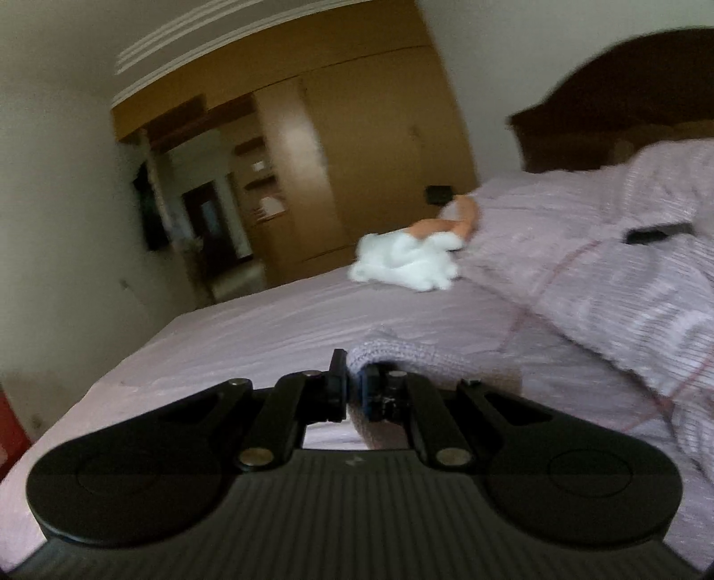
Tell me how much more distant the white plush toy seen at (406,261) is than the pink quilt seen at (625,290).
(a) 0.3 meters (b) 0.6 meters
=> b
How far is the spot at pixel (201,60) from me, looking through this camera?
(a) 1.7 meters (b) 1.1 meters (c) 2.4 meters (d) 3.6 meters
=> c
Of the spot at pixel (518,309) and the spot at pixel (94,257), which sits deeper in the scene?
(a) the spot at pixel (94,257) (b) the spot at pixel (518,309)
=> a
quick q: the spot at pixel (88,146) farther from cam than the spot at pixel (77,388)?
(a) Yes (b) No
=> a
